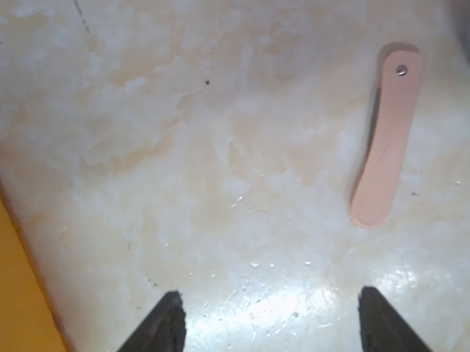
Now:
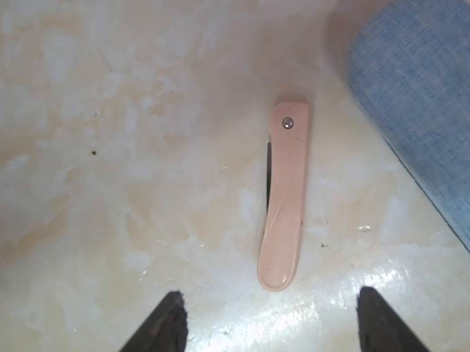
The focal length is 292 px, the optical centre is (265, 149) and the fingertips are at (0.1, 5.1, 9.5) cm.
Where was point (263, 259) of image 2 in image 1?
[358, 197]
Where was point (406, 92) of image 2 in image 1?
out of view
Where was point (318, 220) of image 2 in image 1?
[413, 169]
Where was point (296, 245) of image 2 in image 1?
[393, 187]
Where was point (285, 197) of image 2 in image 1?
[389, 140]
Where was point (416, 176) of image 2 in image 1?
out of view
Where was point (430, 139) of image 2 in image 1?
out of view
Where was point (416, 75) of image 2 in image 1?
out of view
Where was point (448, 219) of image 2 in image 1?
out of view
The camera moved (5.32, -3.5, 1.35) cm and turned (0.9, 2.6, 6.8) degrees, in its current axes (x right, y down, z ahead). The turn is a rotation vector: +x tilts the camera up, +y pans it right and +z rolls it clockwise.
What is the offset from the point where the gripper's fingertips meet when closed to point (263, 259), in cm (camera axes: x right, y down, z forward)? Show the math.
Same point in image 1: (358, 197)
Lens distortion: small
With the camera's turn undone = (358, 197) rotated by (-0.9, -2.6, -6.8) degrees = (349, 191)
Disparity in x = 349 − 263 = 86 px
Pixels from centre = 349 − 265 = 84 px
Depth = (focal length × move right − pixels from centre × move ahead) ÷ disparity = (292 × 5.32 − 84 × 1.35) ÷ 86 = (1553.44 − 113.4) ÷ 86 = 1440.04 ÷ 86 = 16.7 cm
Right of the camera ≈ -0.1 cm
Down from the camera ≈ 5.9 cm
Offset = (right, down, depth) − fingertips = (-0.1, 5.9, 16.7) − (0.1, 5.1, 9.5) = (-0.2, 0.8, 7.2) cm
Would the fingertips close on that exact spot? no
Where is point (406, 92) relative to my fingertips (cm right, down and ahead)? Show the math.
Same point in image 1: out of view, so can't triangulate
Estimated depth ≈ 12.8 cm
Right of the camera ≈ 6.2 cm
Down from the camera ≈ -2.3 cm
Offset = (right, down, depth) − fingertips = (6.2, -2.3, 12.8) − (0.1, 5.1, 9.5) = (6.1, -7.4, 3.3) cm
Would the fingertips close on that exact spot? no
